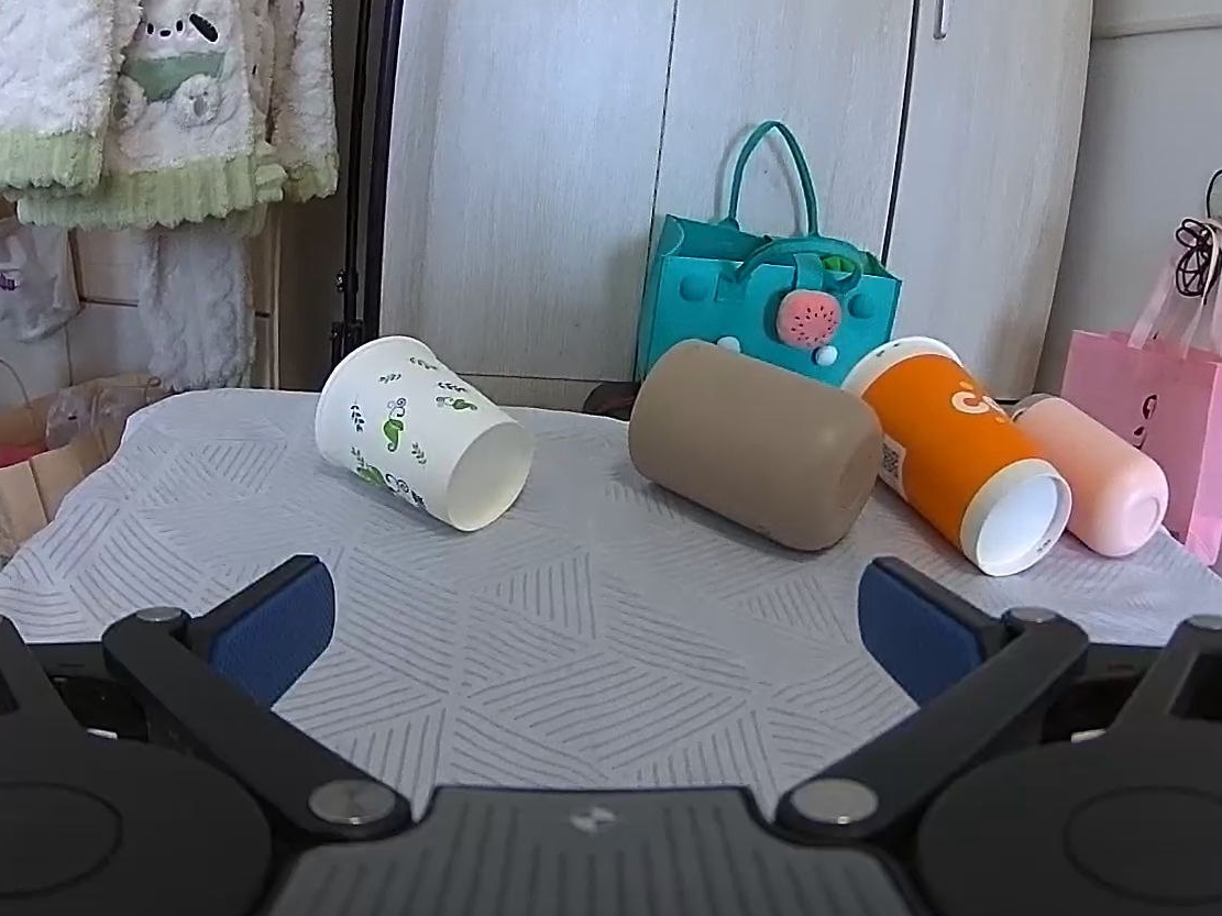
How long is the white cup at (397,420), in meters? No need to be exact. 0.10 meters
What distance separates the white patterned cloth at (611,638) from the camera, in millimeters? 288 millimeters
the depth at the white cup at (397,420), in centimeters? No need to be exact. 34 centimeters
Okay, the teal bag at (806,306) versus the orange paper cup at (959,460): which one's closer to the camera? the orange paper cup
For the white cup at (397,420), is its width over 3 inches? no
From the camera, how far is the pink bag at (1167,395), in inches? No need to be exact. 33 inches
